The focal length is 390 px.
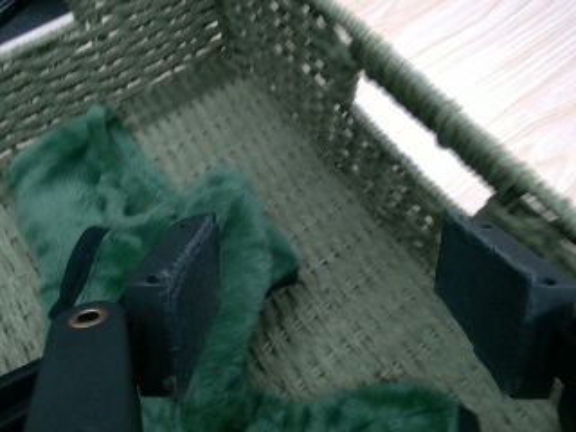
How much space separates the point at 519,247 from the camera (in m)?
0.080

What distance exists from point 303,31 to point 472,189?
15.1 centimetres

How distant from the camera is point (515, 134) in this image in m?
0.276

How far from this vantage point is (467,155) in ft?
0.470

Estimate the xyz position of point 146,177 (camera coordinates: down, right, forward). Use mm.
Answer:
(-25, -91, 253)

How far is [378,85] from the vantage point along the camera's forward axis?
0.530 feet

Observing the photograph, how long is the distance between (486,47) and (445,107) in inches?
8.71

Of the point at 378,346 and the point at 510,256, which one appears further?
the point at 378,346

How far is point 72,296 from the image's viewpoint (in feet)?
0.597

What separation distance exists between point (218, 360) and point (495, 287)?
118 millimetres

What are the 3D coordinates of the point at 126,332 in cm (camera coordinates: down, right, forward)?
(1.9, -2.7, 6.5)

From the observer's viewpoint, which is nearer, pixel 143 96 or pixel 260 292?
pixel 260 292

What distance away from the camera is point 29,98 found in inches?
10.15

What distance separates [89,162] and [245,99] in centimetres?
11.6

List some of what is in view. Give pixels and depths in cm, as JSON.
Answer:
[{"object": "basket wall", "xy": [416, 89], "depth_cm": 14.8}, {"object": "green cloth", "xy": [94, 180], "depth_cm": 24.7}]

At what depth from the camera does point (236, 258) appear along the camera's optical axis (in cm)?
18.1

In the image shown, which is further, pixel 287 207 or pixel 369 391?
pixel 287 207

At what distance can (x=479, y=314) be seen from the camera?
0.083 m
